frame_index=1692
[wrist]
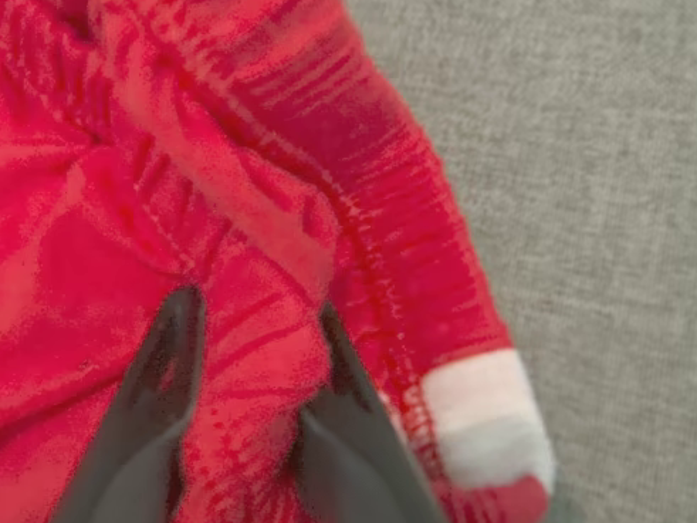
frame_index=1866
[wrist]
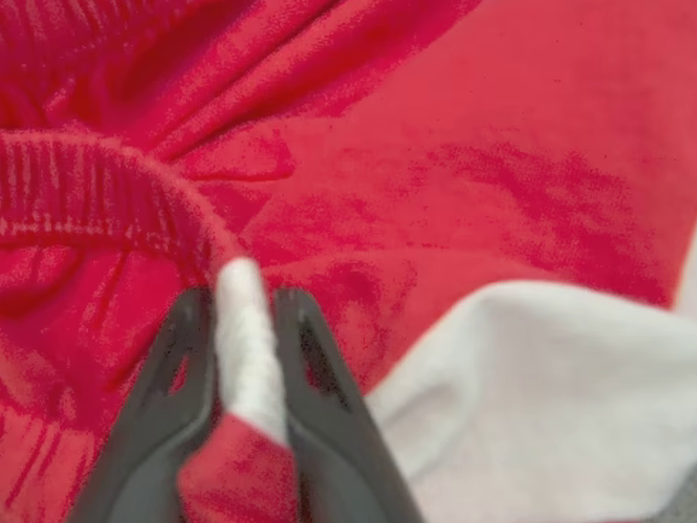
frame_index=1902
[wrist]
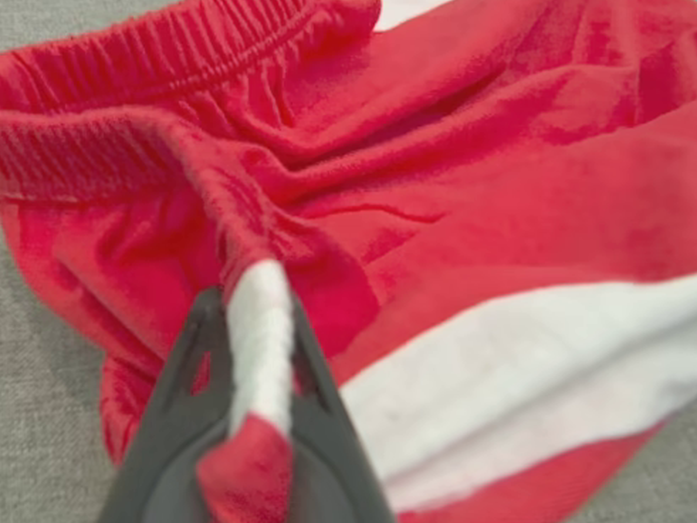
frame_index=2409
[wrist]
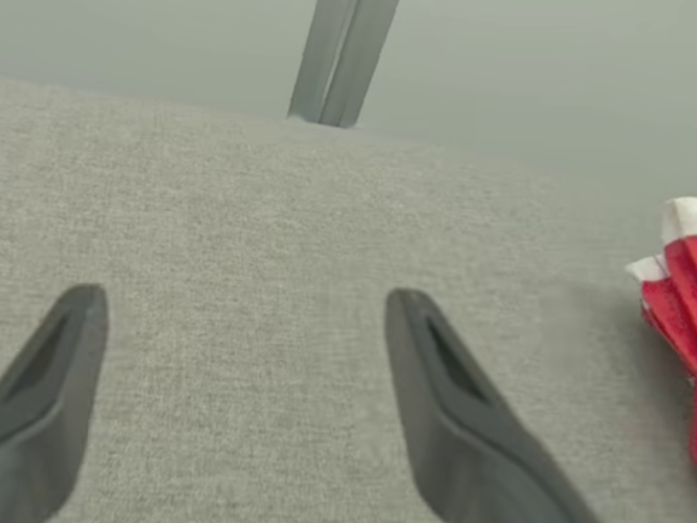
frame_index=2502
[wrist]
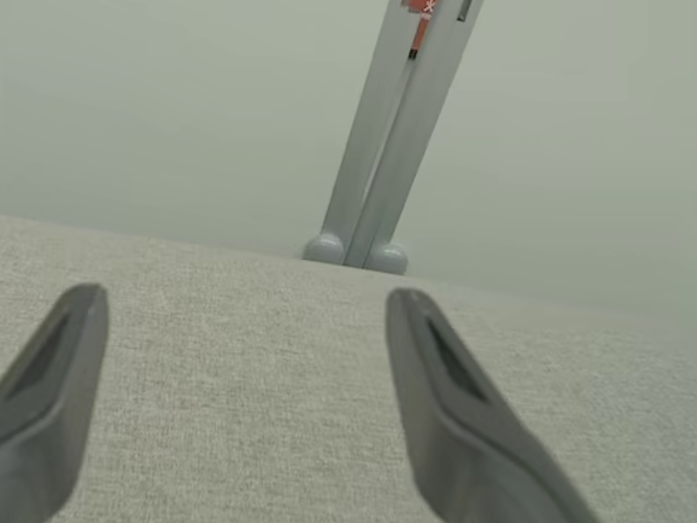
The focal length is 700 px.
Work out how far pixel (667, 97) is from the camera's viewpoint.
about 69.1 centimetres
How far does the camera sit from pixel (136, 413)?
about 23.9 centimetres
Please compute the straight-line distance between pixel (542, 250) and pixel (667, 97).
about 18.0 centimetres
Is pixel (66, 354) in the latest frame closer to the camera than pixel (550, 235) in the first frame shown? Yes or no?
yes
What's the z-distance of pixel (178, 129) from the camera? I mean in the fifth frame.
about 62.0 centimetres
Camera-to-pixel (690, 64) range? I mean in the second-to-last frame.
about 77.3 centimetres
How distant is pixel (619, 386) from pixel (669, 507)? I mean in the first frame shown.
about 1.7 centimetres
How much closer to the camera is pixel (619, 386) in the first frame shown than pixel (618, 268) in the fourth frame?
23.8 centimetres
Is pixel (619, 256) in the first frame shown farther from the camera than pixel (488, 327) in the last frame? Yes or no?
no
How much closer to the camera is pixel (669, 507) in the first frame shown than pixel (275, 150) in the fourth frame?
25.6 centimetres
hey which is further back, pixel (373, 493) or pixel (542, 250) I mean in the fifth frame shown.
pixel (542, 250)
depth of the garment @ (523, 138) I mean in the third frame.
about 19.5 centimetres
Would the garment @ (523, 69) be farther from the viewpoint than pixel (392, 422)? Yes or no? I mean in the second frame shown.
yes
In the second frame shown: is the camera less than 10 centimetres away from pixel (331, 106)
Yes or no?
no
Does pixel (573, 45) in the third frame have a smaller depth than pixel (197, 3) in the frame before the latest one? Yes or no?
yes
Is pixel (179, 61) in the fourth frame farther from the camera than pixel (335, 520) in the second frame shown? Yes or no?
yes
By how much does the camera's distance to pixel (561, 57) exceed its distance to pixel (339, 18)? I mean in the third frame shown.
about 5.6 centimetres
